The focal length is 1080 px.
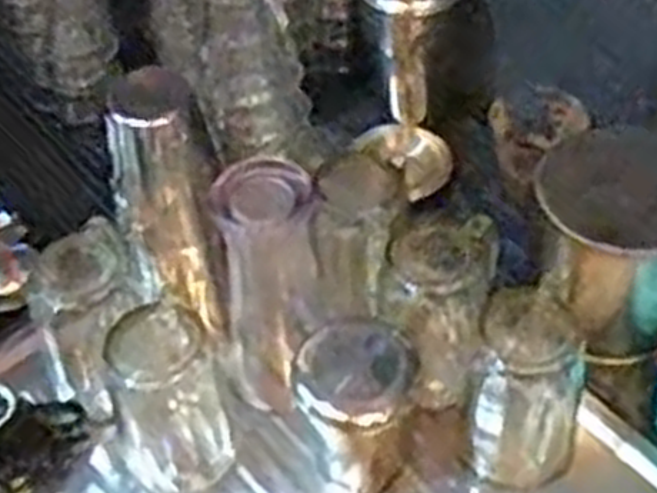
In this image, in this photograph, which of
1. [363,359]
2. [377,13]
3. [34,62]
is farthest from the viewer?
[34,62]

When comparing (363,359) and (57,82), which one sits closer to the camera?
(363,359)

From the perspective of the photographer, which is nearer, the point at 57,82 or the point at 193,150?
the point at 193,150

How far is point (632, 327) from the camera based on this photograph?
0.742 m

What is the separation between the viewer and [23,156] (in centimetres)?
98.4

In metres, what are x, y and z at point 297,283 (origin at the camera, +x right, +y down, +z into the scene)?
(-0.021, 0.024, 0.751)

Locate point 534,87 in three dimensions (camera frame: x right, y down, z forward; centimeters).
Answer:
(16.1, -12.4, 83.5)

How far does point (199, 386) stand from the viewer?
705 millimetres

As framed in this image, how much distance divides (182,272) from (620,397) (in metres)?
0.312

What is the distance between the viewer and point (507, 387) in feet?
2.131

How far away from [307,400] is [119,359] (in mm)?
117

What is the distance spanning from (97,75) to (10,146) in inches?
4.50

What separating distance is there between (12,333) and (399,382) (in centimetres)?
29.9

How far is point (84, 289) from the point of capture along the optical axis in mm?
688

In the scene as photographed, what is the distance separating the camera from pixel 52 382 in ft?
2.565

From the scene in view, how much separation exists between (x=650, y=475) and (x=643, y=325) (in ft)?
0.325

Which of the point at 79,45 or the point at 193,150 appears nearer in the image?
the point at 193,150

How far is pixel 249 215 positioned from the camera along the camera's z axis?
24.97 inches

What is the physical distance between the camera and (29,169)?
99.3 centimetres

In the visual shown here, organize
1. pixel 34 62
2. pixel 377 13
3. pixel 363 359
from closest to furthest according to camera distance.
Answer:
pixel 363 359, pixel 377 13, pixel 34 62

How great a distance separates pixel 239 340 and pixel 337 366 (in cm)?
10.6

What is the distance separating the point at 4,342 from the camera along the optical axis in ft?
2.560

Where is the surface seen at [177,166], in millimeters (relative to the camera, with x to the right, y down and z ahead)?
(-98, -53, 700)
